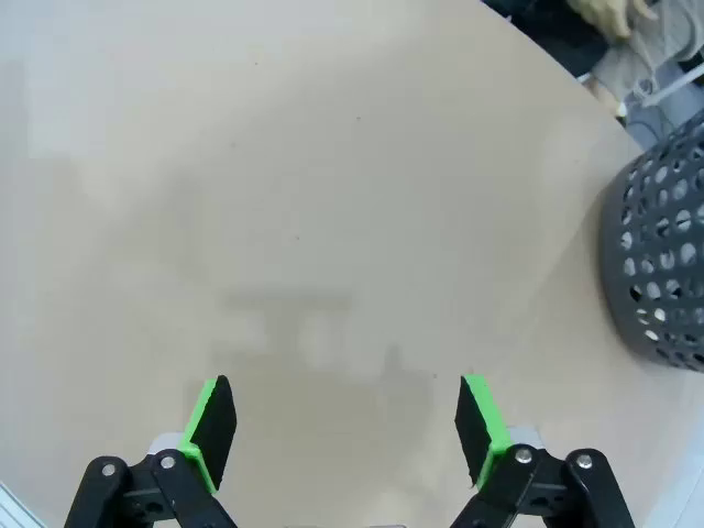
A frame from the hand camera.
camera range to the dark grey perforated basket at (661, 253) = 21 cm
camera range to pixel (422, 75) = 28 cm
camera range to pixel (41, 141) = 22 cm
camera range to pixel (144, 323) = 22 cm
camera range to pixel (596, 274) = 29 cm
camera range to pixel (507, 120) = 29 cm
